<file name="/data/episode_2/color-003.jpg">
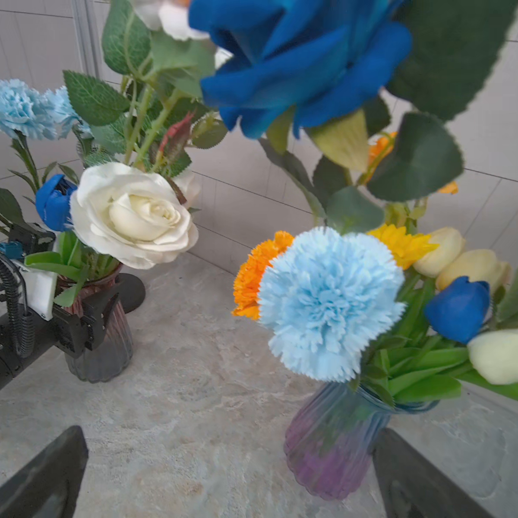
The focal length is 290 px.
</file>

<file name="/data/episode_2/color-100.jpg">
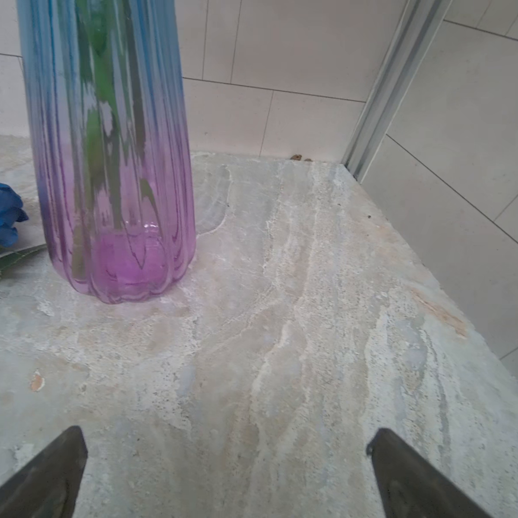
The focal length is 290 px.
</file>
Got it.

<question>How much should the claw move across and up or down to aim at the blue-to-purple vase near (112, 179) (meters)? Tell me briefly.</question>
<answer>Roughly 0.068 m to the left and 0.057 m up.</answer>
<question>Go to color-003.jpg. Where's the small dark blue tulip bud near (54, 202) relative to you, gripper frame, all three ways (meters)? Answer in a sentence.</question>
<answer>The small dark blue tulip bud near (54, 202) is 0.130 m to the left, 0.035 m up and 0.148 m forward.</answer>
